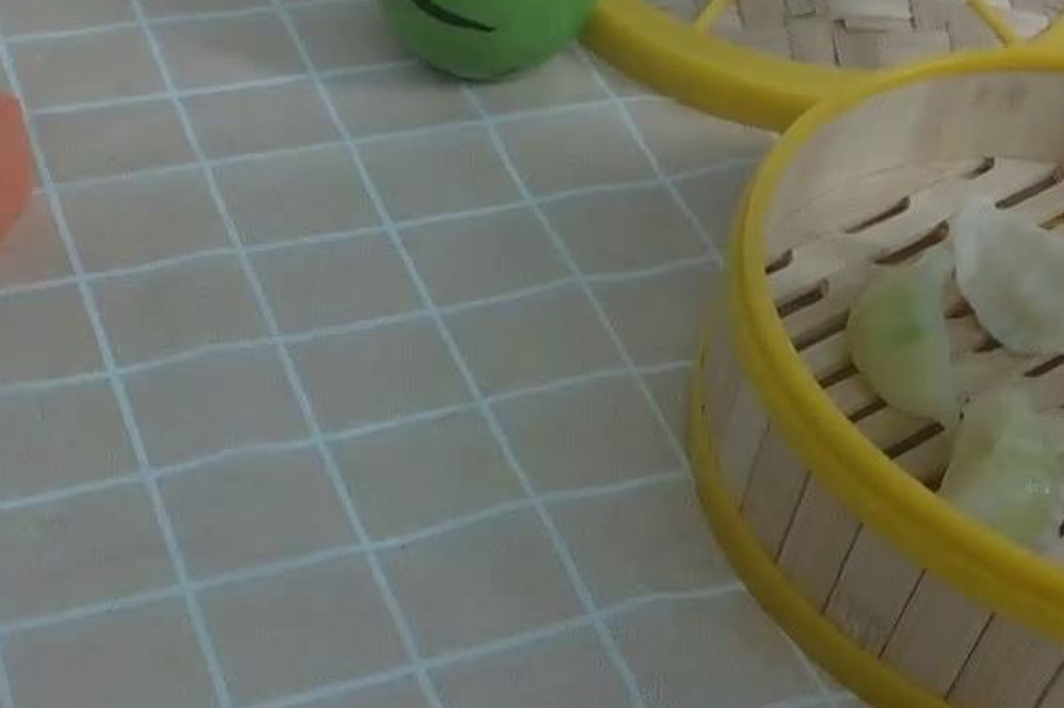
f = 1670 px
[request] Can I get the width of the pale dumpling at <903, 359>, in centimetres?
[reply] around 2.6 cm
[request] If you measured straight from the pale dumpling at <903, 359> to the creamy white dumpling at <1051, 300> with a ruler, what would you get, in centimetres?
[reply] around 6.5 cm
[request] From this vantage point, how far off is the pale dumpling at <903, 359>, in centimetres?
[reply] around 45.0 cm
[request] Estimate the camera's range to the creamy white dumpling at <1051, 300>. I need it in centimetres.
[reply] around 48.4 cm
